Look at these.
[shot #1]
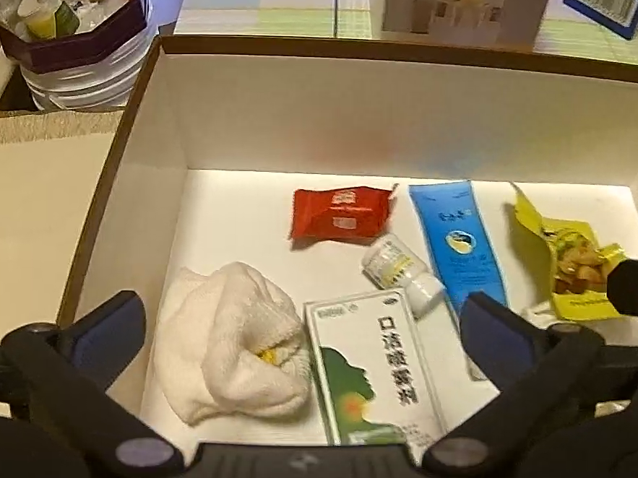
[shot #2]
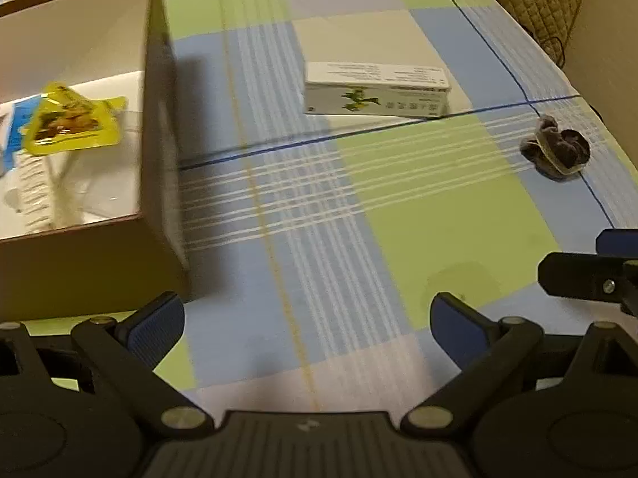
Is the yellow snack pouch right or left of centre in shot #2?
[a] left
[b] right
a
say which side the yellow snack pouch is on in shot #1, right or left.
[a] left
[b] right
b
